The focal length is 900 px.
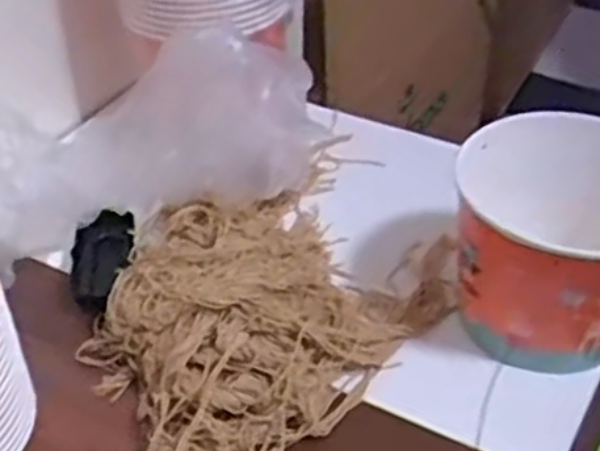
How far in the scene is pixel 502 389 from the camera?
70.4 cm

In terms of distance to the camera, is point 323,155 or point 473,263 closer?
point 473,263

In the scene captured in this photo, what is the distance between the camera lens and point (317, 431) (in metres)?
0.65

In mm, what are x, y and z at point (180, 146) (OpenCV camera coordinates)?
(-102, -67, 759)

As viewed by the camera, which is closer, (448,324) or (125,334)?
(125,334)

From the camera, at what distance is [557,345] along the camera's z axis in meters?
0.69

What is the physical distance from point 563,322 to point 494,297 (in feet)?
0.17

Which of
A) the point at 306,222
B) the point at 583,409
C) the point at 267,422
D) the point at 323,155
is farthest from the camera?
the point at 323,155

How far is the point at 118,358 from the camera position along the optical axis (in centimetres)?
69.3

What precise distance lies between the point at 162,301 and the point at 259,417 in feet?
0.37

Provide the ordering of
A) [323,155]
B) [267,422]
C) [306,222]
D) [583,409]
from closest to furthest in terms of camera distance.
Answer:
[267,422], [583,409], [306,222], [323,155]

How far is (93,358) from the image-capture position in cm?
70.5

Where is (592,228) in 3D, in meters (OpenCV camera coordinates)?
(0.207, 0.002, 0.651)

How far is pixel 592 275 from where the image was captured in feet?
2.10

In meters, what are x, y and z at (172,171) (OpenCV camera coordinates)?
(-0.111, -0.047, 0.774)

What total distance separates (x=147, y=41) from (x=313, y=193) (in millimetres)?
221

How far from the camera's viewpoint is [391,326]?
2.389 ft

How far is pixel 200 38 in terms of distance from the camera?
2.450 ft

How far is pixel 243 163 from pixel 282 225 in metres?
0.09

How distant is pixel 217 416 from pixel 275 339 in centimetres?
8.0

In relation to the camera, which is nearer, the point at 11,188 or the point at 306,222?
the point at 11,188

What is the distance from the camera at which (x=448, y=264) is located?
0.82 meters

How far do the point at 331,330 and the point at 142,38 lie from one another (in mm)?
370
